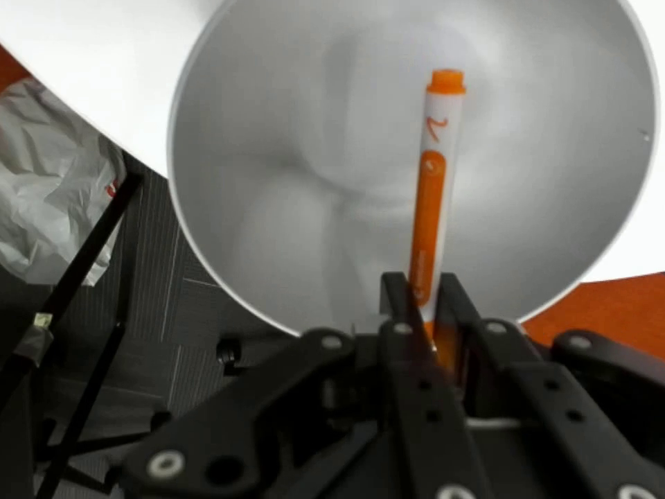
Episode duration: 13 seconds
How far from the camera would you say the pen at 433,202 is in meters? Digits only.
0.147

What's the camera depth reading for the surface at 370,310 in meters? Digits only.
0.245

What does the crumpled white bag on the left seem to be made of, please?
It seems to be made of thin plastic.

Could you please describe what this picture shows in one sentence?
A black robotic gripper holds an orange and white marker over a large silvery-grey bowl on a white table, with a dark floor and a crumpled white bag visible to the left.

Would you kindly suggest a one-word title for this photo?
Gripper

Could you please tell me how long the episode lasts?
The episode lasts 13 seconds.

